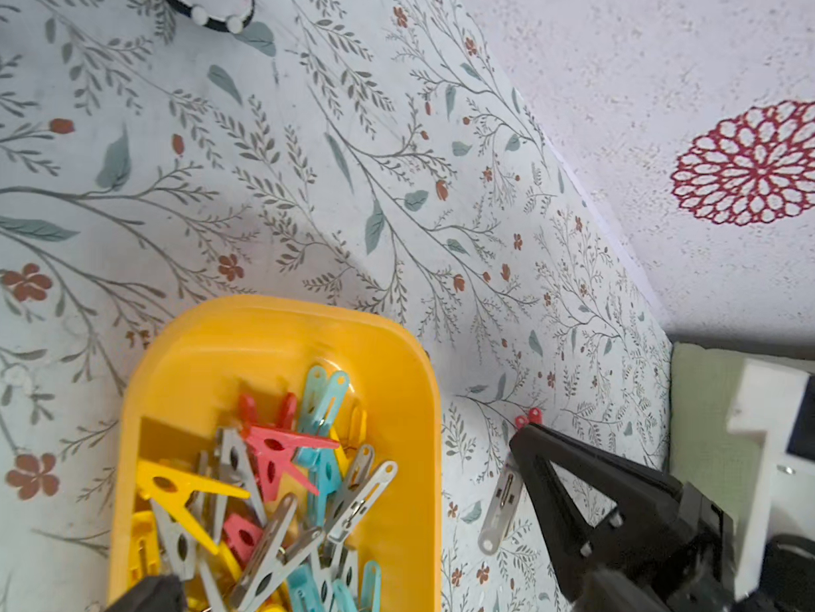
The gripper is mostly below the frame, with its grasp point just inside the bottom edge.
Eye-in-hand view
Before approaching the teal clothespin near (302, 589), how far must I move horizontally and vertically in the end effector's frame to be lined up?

The sideways and vertical offset from the gripper's axis to the teal clothespin near (302, 589) is 5 centimetres left and 13 centimetres down.

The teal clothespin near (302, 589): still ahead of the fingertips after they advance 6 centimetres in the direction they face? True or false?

true

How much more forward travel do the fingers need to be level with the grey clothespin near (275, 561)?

In the gripper's forward direction, the gap from the tips to the grey clothespin near (275, 561) measures 10 centimetres.

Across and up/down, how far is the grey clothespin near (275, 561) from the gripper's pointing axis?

Aligning the claw with the grey clothespin near (275, 561) in the tool frame takes 6 centimetres left and 11 centimetres down.

